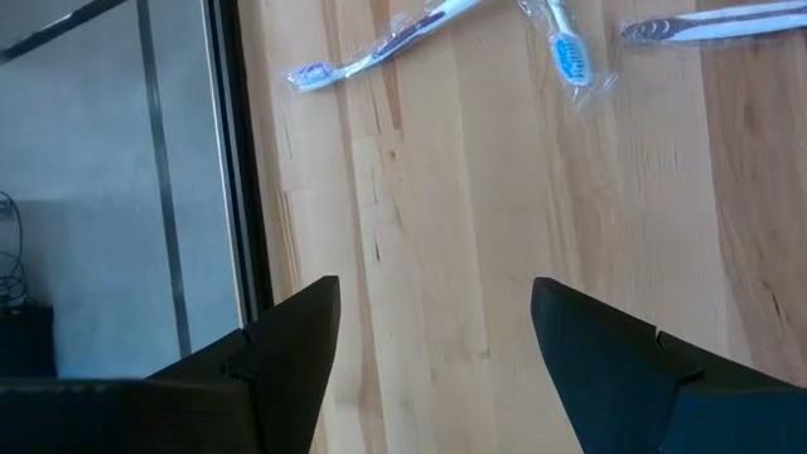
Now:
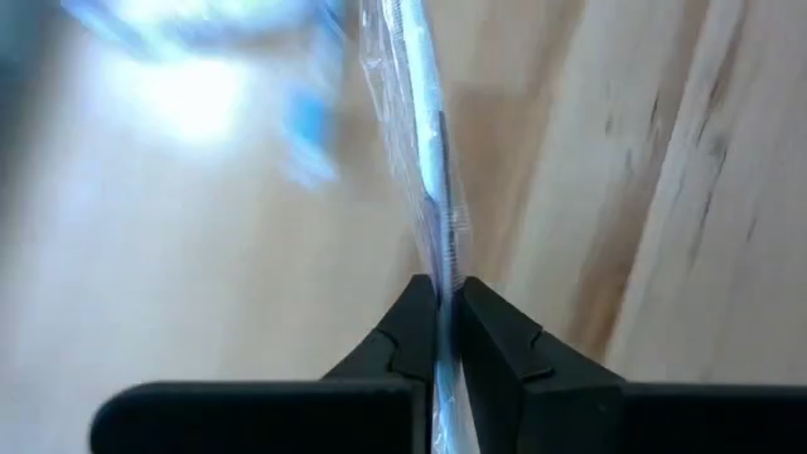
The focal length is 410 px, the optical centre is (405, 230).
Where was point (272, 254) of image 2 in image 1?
[588, 168]
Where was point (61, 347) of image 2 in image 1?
[404, 331]
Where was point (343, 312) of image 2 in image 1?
[684, 181]
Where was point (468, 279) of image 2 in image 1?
on the gripper
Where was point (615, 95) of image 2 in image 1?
out of view
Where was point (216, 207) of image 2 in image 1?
[508, 158]
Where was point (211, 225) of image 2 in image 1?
[510, 174]
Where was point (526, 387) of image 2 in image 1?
on the gripper
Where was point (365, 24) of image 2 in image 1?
out of view
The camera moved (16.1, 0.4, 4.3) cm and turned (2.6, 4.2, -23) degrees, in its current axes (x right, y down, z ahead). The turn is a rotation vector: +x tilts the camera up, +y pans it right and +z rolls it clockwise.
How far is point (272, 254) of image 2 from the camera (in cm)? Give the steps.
In image 1: (588, 168)
Lens distortion: small
Without the rotation = (588, 168) rotated by (-2.6, -4.2, 23) degrees = (559, 256)
Parallax in x = 559 - 272 = 287 px
Pixels from centre = 559 - 405 = 154 px
Depth = (focal length * move right - pixels from centre * move ahead) / parallax = (410 * 16.1 - 154 * 4.3) / 287 = (6601 - 662.2) / 287 = 5938.8 / 287 = 20.7 cm
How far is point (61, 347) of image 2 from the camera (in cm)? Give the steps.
In image 1: (404, 331)
Lens distortion: small
Without the rotation = (404, 331) rotated by (-2.6, -4.2, 23) degrees = (331, 337)
Parallax in x = 331 - 61 = 270 px
Pixels from centre = 331 - 405 = -74 px
Depth = (focal length * move right - pixels from centre * move ahead) / parallax = (410 * 16.1 - (-74) * 4.3) / 270 = (6601 - (-318.2)) / 270 = 6919.2 / 270 = 25.6 cm
